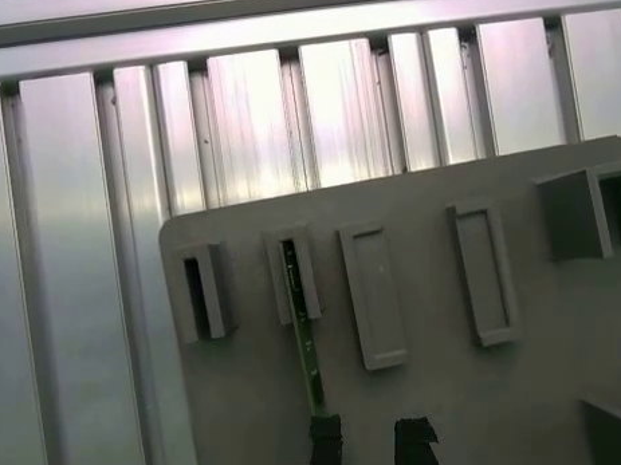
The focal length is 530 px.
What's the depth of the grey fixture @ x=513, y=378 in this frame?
217mm
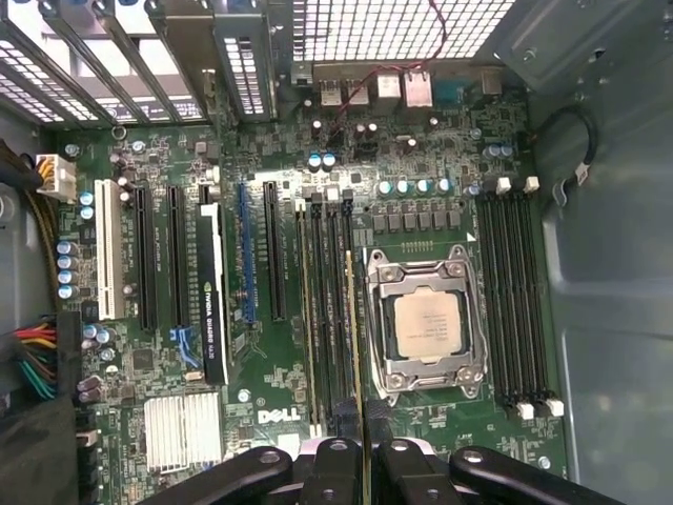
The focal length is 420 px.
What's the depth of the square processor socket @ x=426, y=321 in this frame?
273mm
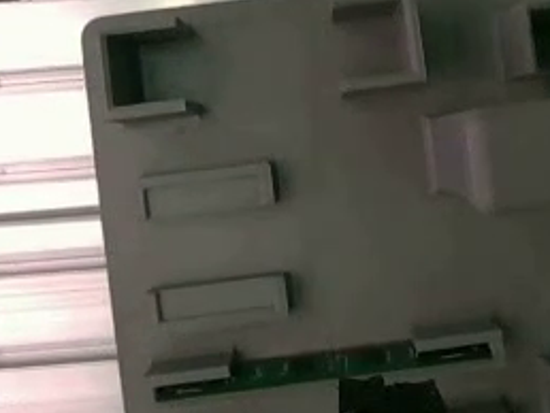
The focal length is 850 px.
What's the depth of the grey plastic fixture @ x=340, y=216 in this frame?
362mm
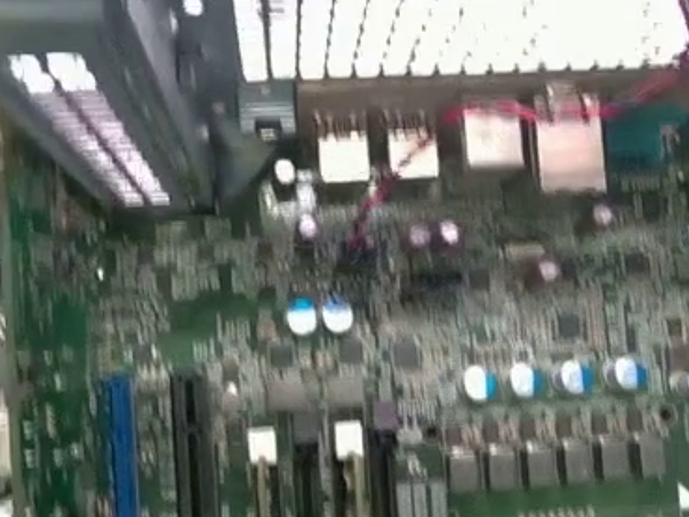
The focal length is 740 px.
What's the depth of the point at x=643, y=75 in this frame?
181mm
